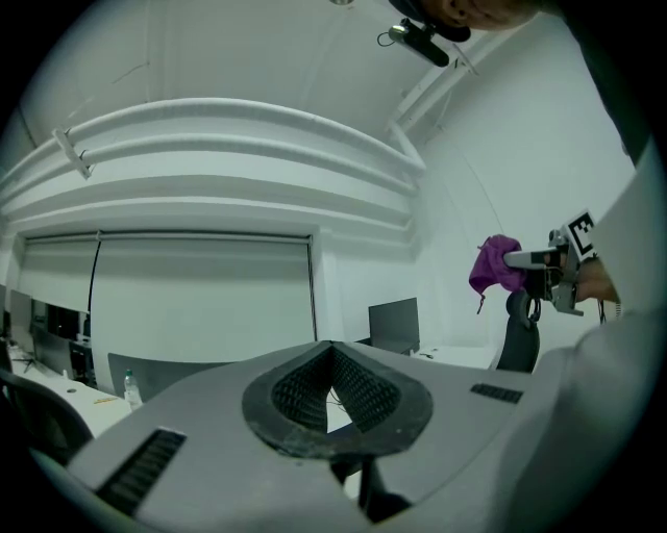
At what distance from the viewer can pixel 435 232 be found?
52.29 inches

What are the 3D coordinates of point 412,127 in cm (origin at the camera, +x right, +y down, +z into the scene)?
(89.8, -153.6, 129.5)

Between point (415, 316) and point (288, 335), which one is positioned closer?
point (288, 335)

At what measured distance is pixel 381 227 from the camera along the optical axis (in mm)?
1388

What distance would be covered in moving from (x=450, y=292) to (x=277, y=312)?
1.414 metres

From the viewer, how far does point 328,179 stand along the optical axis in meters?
1.091

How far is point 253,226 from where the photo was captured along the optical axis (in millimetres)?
970

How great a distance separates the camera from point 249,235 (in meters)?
1.010

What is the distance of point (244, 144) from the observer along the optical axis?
59.2cm

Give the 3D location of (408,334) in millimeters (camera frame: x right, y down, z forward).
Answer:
(520, 474, 955)

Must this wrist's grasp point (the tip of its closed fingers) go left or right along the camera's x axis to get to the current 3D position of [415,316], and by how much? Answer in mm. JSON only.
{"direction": "right", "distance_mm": 622}

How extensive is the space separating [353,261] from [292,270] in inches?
17.74

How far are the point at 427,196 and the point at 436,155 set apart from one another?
18.70 inches

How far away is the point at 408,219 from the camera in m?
1.507

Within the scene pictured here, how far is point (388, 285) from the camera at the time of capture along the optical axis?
1222mm

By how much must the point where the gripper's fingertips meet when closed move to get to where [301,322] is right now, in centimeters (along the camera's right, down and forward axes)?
(-21.2, 34.0, 92.5)

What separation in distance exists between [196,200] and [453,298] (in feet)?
6.742

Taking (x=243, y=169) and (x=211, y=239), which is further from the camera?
(x=211, y=239)

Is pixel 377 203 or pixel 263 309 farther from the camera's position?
pixel 377 203

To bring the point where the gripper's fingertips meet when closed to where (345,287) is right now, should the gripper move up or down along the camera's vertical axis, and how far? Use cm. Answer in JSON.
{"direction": "down", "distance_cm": 10.0}

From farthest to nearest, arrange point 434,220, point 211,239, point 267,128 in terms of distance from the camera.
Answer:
point 434,220 > point 267,128 > point 211,239

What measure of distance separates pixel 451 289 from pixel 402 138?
4.511 ft

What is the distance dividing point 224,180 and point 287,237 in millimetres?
571

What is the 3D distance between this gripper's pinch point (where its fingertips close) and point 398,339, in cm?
95.5

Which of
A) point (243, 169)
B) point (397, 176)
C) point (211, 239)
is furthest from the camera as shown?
point (397, 176)

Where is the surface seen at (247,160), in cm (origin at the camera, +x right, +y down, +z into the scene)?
(-55.0, -68.7, 84.7)

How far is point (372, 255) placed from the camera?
123.5 cm
